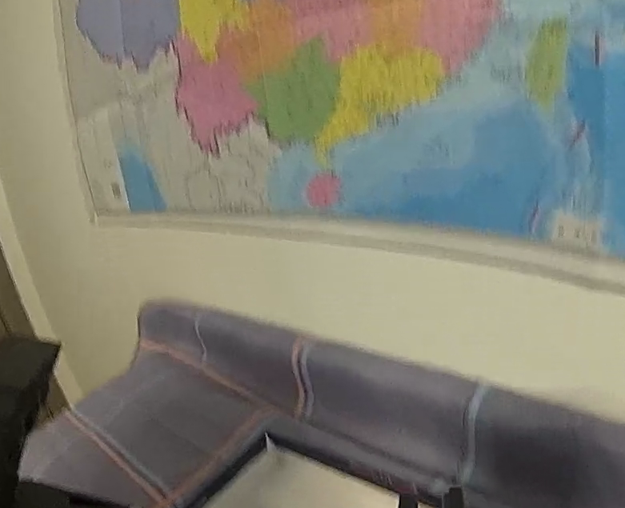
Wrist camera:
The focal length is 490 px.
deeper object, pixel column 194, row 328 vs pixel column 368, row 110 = pixel column 194, row 328
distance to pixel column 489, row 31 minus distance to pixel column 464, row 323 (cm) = -8
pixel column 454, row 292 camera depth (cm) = 32
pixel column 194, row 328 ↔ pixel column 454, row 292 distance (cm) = 34
